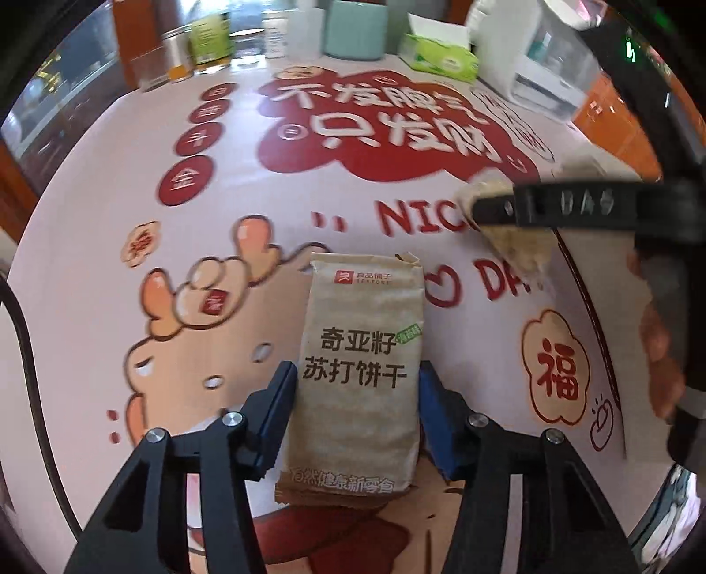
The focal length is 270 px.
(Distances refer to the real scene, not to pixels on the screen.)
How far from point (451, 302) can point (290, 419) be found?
0.113 metres

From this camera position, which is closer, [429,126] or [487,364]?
[487,364]

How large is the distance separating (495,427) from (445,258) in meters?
0.124

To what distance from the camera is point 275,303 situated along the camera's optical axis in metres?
0.147

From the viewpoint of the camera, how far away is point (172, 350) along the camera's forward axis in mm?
128

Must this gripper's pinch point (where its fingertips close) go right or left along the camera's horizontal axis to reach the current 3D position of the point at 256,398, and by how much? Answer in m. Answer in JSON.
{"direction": "left", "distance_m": 0.034}

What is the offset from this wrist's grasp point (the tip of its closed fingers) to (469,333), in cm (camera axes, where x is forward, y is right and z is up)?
(2.2, 7.2, 1.4)

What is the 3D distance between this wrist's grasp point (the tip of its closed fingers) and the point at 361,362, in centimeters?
1.6

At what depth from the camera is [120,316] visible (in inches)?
5.11

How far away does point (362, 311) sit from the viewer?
5.02 inches

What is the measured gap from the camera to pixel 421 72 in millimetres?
343

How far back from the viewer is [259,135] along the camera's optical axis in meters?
0.209

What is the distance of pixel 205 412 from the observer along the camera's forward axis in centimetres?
11.8

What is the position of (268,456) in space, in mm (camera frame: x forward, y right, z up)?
(71, -26, -49)

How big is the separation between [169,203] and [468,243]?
231 millimetres

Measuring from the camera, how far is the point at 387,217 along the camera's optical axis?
180 millimetres

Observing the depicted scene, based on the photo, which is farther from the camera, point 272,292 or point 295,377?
point 272,292

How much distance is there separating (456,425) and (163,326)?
15.7 cm

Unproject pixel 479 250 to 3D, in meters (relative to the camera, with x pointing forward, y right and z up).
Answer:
(0.179, 0.093, 0.036)

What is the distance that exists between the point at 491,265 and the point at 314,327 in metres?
0.133

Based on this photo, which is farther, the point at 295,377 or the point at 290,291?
the point at 290,291

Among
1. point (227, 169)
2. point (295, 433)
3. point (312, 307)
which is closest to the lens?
point (295, 433)

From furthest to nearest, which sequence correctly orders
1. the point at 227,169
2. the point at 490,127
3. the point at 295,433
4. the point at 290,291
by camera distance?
the point at 490,127 > the point at 227,169 > the point at 290,291 > the point at 295,433

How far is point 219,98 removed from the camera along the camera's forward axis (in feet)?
0.806

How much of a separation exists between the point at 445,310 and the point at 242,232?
137 millimetres

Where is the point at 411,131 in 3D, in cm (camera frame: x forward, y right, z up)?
(23.5, 6.2, 17.2)

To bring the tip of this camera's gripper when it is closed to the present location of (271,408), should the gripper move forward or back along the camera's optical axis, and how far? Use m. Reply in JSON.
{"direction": "back", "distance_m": 0.045}
